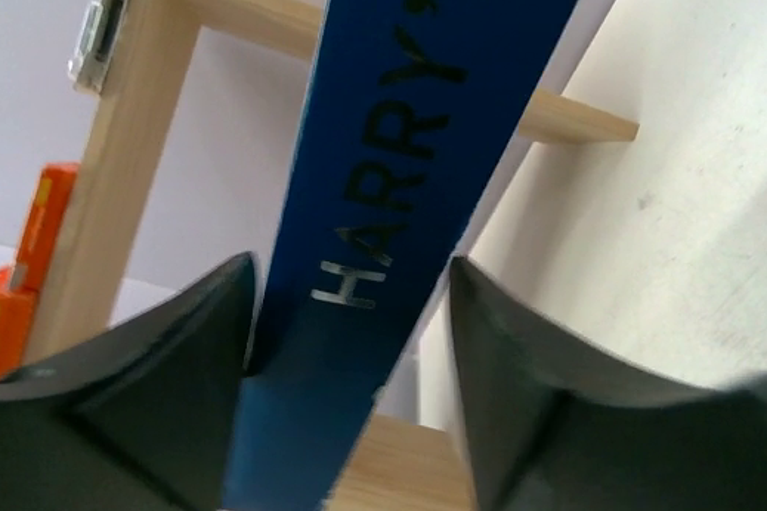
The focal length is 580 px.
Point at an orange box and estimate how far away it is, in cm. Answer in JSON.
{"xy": [53, 192], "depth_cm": 44.0}
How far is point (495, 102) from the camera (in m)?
0.093
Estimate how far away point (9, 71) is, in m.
0.714
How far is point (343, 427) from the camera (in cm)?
14.3
